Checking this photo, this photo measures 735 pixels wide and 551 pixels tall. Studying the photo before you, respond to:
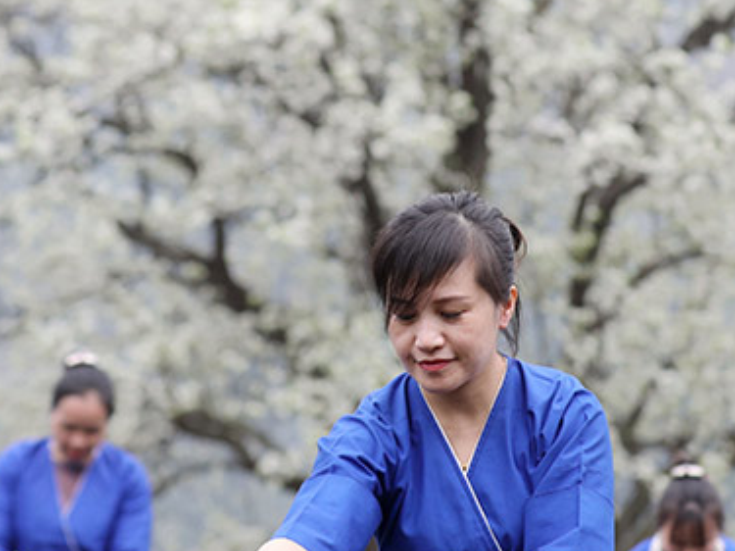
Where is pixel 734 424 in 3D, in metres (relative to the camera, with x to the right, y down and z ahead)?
(2.80, 1.14, 11.90)

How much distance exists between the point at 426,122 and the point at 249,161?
1.79m

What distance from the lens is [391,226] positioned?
345 centimetres

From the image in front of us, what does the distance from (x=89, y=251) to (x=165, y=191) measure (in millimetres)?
897

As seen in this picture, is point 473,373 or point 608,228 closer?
point 473,373

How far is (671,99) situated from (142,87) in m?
3.75

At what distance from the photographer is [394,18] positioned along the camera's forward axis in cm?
1197

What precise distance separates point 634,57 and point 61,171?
439 centimetres

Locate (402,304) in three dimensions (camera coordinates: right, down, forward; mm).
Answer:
(77, 64, 3397)

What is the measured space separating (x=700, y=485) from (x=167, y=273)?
651 centimetres

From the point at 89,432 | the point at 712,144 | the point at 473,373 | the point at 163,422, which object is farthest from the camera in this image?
the point at 163,422

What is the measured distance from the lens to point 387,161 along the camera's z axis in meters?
11.6

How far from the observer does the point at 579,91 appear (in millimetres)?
11763

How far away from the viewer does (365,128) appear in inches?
428

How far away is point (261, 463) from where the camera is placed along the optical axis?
11.3 m

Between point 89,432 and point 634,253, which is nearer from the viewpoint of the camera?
point 89,432

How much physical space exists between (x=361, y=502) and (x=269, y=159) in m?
8.43

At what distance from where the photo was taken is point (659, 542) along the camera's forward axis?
7059 mm

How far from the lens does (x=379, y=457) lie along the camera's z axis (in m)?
3.56

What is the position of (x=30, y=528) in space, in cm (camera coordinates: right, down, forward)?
(-160, 120, 731)

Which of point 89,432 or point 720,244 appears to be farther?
point 720,244

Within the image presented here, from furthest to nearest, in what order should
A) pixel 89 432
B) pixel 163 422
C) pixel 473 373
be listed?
pixel 163 422 > pixel 89 432 > pixel 473 373

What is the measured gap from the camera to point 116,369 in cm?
1169
